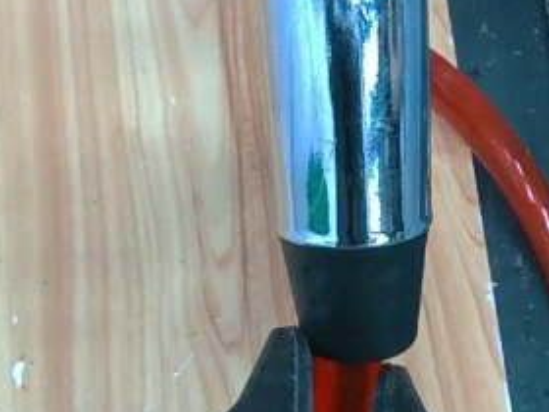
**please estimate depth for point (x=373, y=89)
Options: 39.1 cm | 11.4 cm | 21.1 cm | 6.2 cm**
11.4 cm

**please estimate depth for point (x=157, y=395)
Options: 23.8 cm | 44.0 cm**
23.8 cm

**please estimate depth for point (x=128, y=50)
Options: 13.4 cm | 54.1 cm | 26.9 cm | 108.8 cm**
26.9 cm

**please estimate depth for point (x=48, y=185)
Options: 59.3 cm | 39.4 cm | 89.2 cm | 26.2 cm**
26.2 cm

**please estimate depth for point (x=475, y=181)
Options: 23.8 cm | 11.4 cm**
23.8 cm

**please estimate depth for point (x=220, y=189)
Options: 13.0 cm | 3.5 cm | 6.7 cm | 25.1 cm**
25.1 cm

